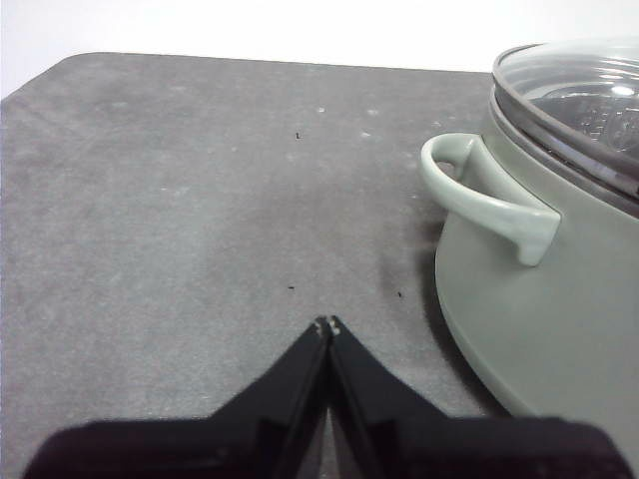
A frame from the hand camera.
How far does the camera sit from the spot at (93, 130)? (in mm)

466 millimeters

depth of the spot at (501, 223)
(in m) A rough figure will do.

0.17 meters

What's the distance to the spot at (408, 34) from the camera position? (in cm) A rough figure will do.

70 centimeters

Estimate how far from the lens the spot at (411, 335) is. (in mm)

273 millimeters

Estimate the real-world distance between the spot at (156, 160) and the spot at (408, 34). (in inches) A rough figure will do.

18 inches

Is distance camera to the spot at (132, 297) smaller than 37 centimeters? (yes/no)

Yes

